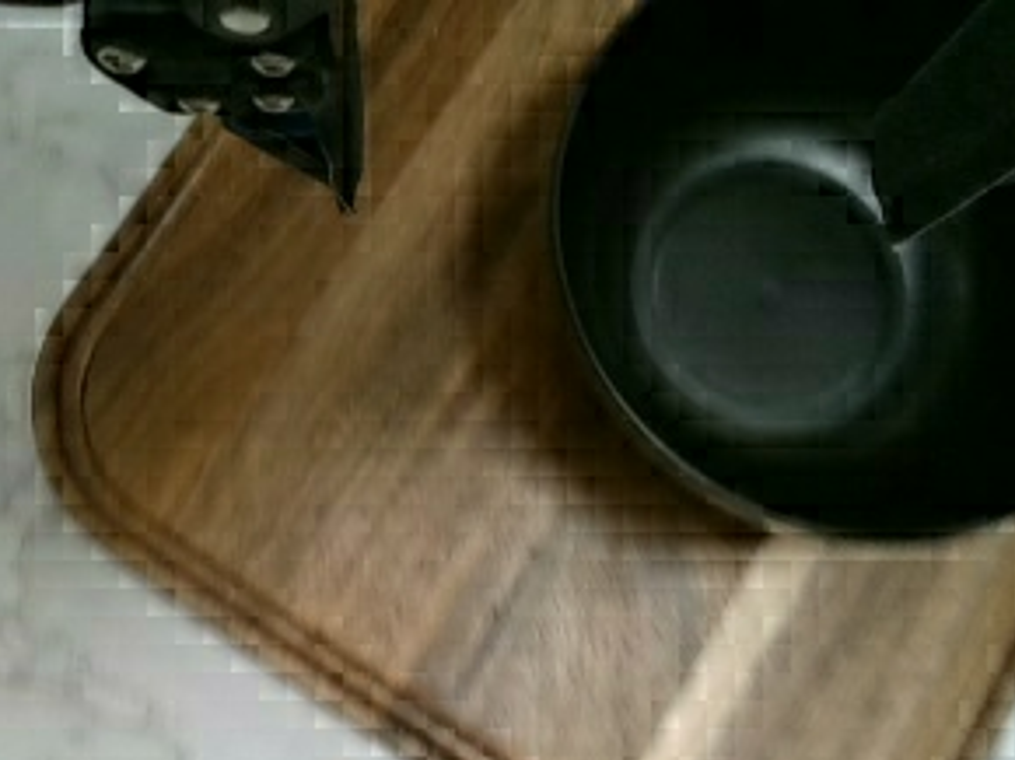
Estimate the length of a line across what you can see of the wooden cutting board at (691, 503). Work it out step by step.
Actual span: about 30.8 cm
Opposite edges: (184, 144), (995, 719)
Apparent span = sqrt((995 - 184)^2 + (719 - 144)^2) = 994 px
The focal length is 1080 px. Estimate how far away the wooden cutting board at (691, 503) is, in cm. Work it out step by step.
Distance = focal length * actual span / apparent span = 1080 * 30.8 / 994 = 33.5 cm
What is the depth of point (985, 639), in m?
0.334
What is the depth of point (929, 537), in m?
0.278
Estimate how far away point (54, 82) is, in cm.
36.6
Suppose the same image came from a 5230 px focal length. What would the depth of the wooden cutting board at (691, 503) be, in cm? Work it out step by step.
Distance = focal length * actual span / apparent span = 5230 * 30.8 / 994 = 162.1 cm
